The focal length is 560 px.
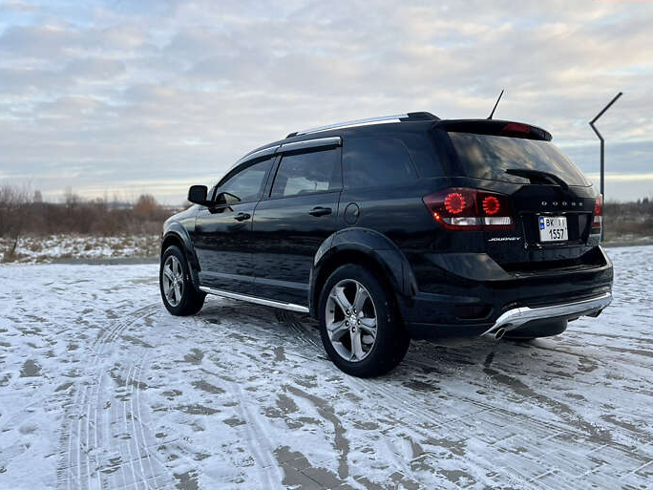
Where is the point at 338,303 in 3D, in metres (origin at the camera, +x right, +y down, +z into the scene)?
(0.09, 0.44, 4.30)

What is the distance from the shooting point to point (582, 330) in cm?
563

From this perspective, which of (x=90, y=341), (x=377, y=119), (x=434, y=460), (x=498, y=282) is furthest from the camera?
(x=90, y=341)

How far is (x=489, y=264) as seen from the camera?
3494 millimetres

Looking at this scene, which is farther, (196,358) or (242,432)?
(196,358)

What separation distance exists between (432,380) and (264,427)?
138 centimetres

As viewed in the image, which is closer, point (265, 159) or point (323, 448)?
point (323, 448)

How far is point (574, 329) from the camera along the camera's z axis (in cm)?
575

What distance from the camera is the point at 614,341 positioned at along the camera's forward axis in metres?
5.12

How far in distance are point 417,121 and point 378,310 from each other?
4.51 ft

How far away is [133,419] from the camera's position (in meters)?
3.39

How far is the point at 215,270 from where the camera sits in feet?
19.9

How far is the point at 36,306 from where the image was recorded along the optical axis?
748 centimetres

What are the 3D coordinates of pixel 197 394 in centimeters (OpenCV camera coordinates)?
(-86, 100, 380)

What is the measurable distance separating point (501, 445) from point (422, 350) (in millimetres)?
1980

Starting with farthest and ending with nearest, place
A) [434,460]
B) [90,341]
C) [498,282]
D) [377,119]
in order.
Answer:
1. [90,341]
2. [377,119]
3. [498,282]
4. [434,460]

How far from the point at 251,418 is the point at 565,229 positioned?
2481 millimetres

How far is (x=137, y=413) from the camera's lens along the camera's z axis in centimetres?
349

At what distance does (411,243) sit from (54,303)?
5889mm

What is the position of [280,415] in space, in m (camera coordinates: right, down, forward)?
(-0.28, 1.02, 3.39)

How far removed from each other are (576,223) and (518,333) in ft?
2.99

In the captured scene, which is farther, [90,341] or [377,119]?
[90,341]

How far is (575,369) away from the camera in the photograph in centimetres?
425
